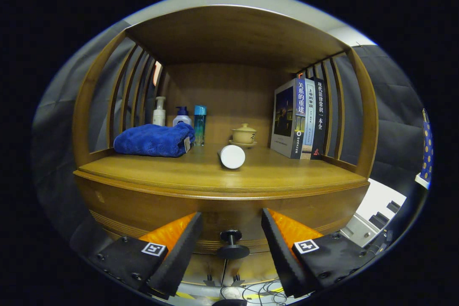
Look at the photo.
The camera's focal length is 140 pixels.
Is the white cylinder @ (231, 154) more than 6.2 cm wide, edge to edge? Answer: nope
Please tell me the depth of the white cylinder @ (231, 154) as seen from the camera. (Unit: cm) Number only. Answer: 22.1
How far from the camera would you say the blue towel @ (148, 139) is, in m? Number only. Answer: 0.261
